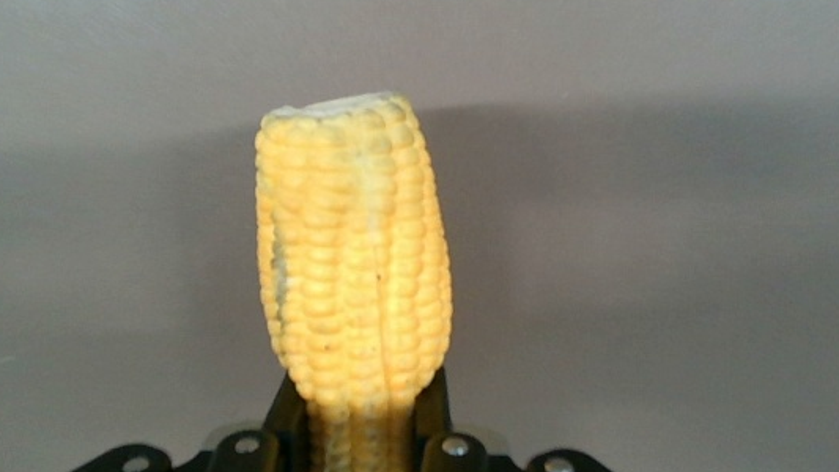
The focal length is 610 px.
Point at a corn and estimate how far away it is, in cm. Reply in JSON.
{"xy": [354, 280], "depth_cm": 12.6}
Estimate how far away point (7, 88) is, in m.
0.20
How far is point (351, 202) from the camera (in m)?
0.12
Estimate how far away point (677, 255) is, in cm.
20.4
